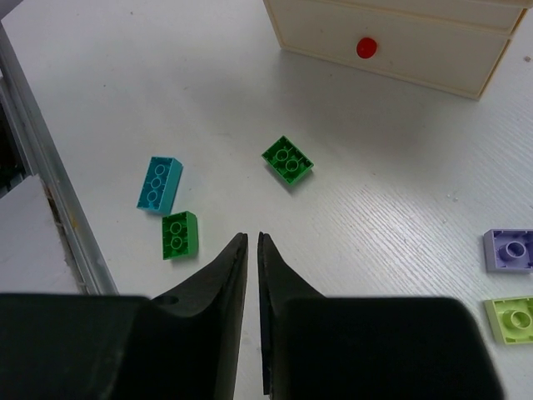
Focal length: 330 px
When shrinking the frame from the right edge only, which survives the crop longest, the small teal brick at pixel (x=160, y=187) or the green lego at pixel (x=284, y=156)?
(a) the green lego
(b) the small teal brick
b
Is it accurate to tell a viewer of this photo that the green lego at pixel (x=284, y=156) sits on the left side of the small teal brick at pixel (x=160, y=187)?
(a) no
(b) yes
a
